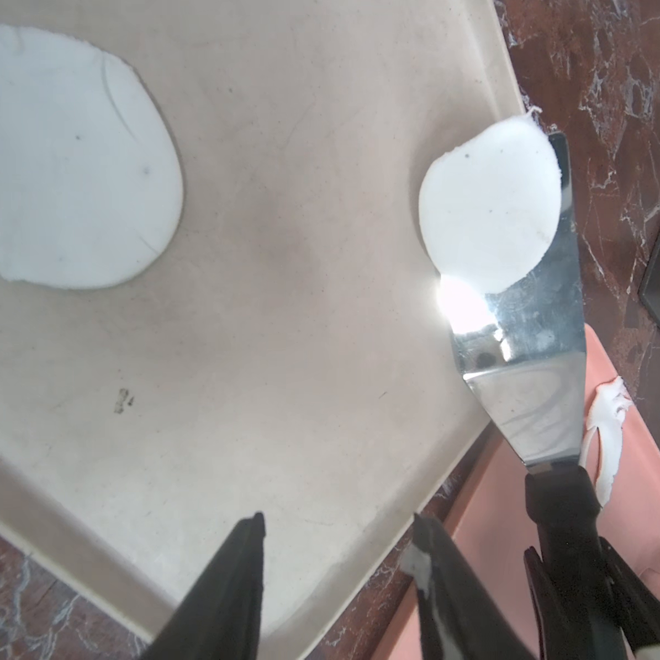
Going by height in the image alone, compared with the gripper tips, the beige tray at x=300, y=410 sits higher.
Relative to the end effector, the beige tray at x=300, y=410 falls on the left.
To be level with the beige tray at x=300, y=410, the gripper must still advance 6 centimetres.
